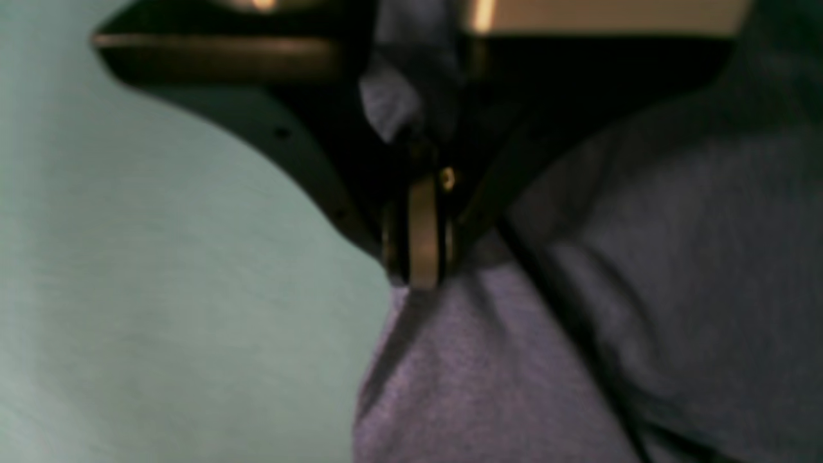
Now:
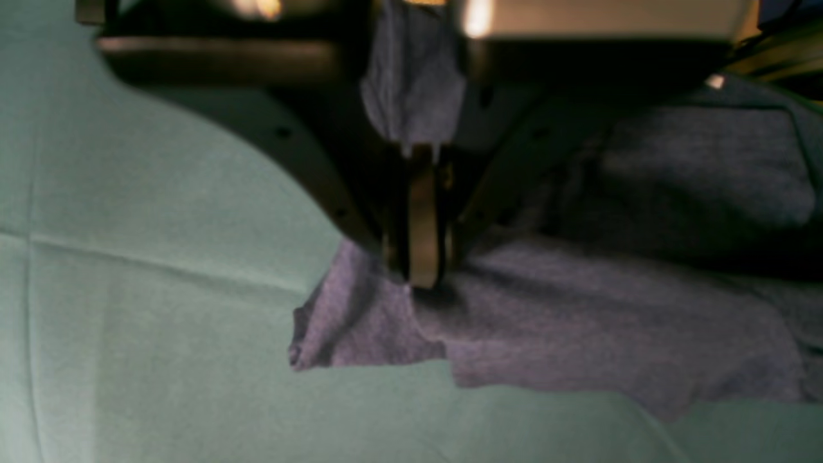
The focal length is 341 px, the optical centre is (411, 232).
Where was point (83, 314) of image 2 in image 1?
out of view
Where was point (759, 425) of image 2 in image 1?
out of view
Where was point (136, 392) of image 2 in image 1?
out of view
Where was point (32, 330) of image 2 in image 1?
out of view
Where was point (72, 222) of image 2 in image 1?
out of view
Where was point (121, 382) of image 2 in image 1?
out of view
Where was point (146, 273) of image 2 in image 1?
out of view
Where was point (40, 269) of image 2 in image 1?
out of view
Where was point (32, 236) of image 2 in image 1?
out of view
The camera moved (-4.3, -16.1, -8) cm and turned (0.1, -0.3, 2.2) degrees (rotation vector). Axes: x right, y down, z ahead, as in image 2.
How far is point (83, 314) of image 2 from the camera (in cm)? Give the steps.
In image 1: out of view, so can't triangulate
Estimated depth ≈ 23.5 cm
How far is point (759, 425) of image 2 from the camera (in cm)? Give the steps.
In image 1: out of view, so can't triangulate
Estimated depth ≈ 22.5 cm
